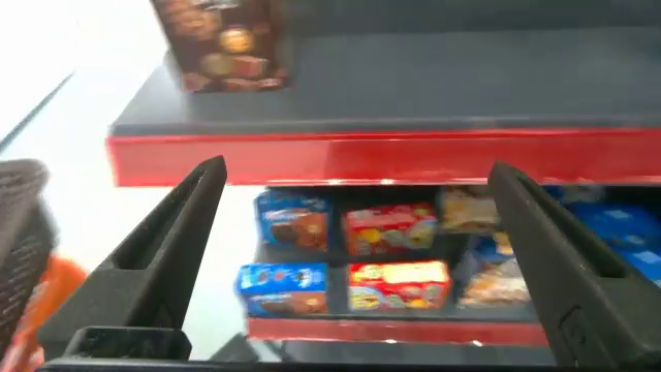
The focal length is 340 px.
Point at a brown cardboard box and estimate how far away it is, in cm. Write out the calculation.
Pixel: (221, 31)
Edges: (170, 45), (278, 45)
Apparent size = 278 - 170 = 108 px
Actual size ≈ 8.0 cm
Depth = focal length × actual size / apparent size = 340 × 8.0 / 108 = 25.2 cm
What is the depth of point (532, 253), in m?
0.098
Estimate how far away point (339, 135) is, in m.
0.244
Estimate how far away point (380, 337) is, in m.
0.543
